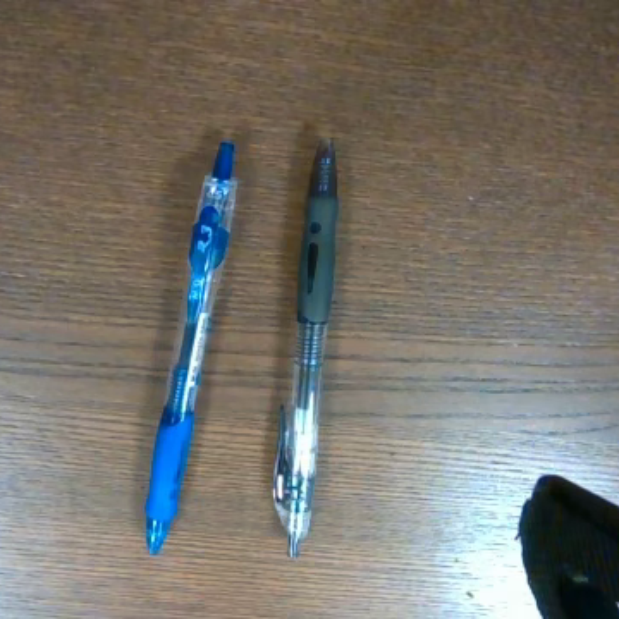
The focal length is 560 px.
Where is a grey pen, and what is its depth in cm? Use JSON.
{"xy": [300, 415], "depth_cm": 19.0}
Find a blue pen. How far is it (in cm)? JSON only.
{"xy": [219, 186], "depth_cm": 17.0}
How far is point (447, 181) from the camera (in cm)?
18.2
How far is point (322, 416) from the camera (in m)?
0.198
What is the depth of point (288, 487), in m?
0.194
